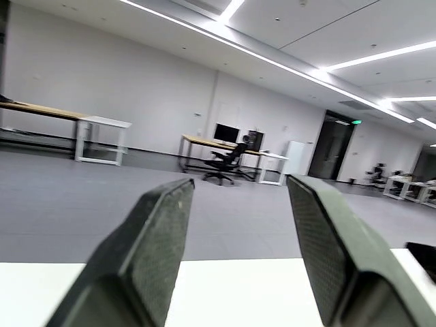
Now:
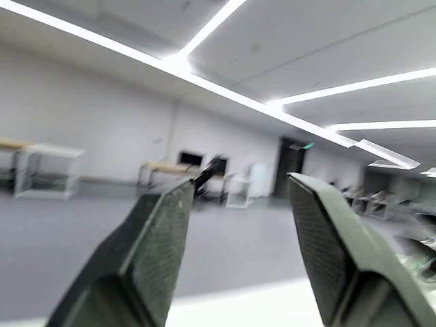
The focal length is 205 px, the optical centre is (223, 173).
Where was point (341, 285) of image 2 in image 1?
on the gripper
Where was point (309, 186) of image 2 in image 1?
on the gripper
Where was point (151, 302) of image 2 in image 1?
on the gripper
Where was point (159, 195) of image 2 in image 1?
on the gripper
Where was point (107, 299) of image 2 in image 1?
on the gripper
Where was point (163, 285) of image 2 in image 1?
on the gripper
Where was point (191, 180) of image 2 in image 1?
on the gripper
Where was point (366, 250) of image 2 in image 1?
on the gripper
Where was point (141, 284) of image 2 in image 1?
on the gripper
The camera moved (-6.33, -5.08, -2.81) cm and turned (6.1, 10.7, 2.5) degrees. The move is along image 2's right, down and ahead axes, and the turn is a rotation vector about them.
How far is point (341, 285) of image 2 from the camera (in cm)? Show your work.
Same point in image 1: it moves with the camera, so can't triangulate
Depth ≈ 5.7 cm
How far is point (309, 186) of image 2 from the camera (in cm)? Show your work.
Same point in image 1: it moves with the camera, so can't triangulate
Depth ≈ 7.3 cm
